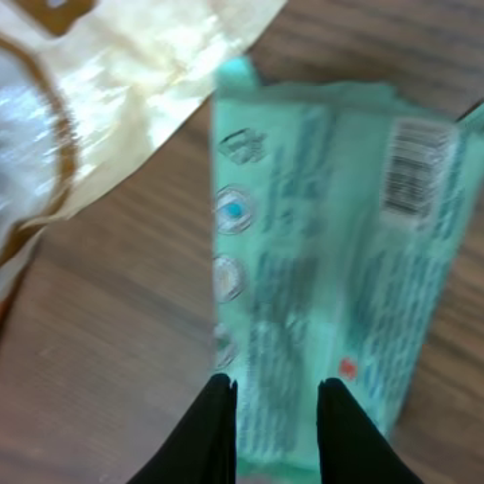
Judging by the wrist camera, the tool tip reaches alignment with the green packet by moving up.
I need to move sideways to line up with the white barcode label, and the move is 3.4 centimeters to the right.
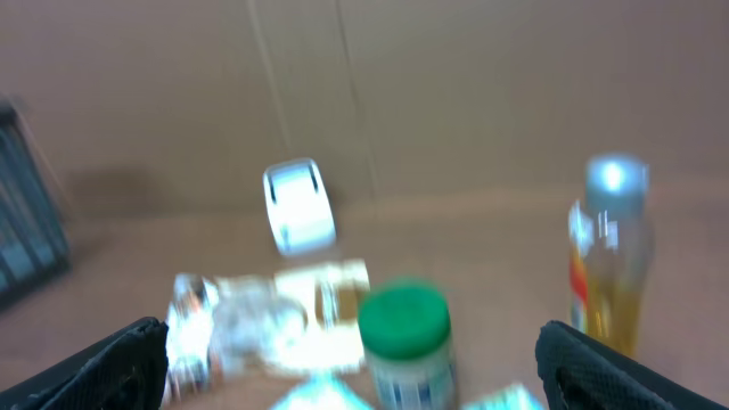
Judging by the wrist camera, the tool tip reaches alignment with the teal packet at x=322, y=393 by moving down.
I need to move sideways to line up with the teal packet at x=322, y=393, and the move is 2.9 centimeters to the left.
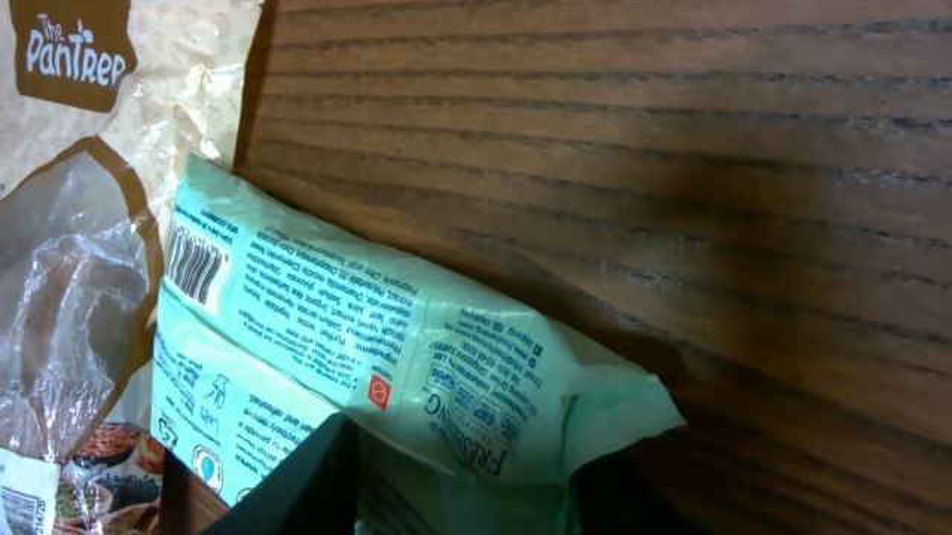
Judging by the wrist camera, the tool tip reaches alignment with the green packet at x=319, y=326 by moving up.
I need to move sideways to line up with the white barcode label at x=200, y=262, and the move is 7.0 centimeters to the left.
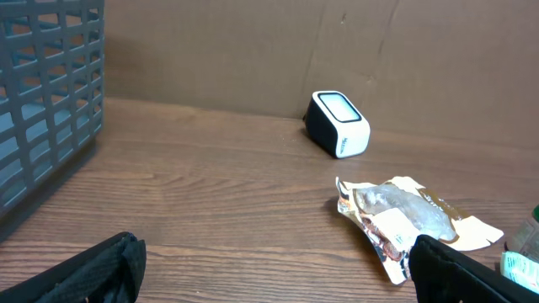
Judging by the wrist camera, the tool tip reaches alignment with the grey lattice basket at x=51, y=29 by moving up.
I need to move sideways to line up with the grey lattice basket, and the move is 20.3 centimeters to the left.
